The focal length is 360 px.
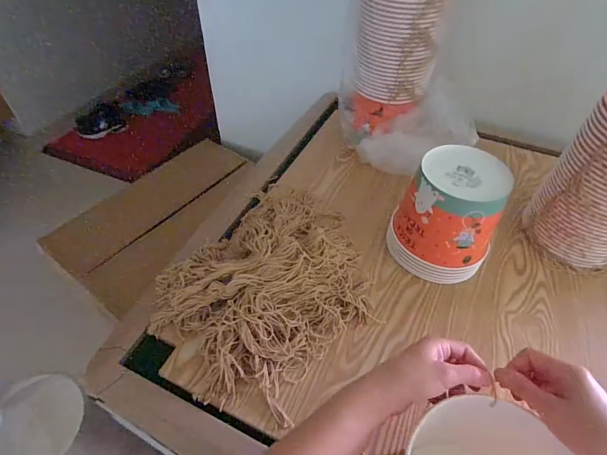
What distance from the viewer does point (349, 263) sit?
24.17 inches

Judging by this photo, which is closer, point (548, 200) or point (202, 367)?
point (202, 367)

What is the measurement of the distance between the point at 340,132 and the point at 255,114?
0.625 metres

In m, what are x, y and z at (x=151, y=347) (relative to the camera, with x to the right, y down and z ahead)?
(-0.220, 0.174, 0.523)

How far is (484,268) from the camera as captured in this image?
0.614 meters

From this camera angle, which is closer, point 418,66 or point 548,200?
point 548,200

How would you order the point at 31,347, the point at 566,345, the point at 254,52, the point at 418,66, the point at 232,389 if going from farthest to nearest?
the point at 254,52, the point at 418,66, the point at 31,347, the point at 566,345, the point at 232,389

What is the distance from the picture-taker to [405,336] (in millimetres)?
541

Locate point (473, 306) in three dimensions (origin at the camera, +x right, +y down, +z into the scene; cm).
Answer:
(27.0, 12.6, 57.3)

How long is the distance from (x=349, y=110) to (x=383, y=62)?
0.444 ft

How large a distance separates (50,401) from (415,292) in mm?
624

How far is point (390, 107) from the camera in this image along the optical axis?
760 millimetres

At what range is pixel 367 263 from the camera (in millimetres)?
618

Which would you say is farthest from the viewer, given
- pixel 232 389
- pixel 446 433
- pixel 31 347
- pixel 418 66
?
pixel 418 66

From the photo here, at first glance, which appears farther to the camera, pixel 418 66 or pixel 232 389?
pixel 418 66

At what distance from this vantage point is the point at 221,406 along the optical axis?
1.528 ft

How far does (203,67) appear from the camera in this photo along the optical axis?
122.3cm

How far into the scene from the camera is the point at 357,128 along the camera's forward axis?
82.4 cm

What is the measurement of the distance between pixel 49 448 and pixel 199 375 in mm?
328

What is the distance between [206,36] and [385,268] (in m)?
0.988

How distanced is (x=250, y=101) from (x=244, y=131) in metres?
0.116

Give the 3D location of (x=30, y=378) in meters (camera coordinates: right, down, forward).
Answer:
(-0.433, 0.241, 0.574)

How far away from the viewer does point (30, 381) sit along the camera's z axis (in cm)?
57.3
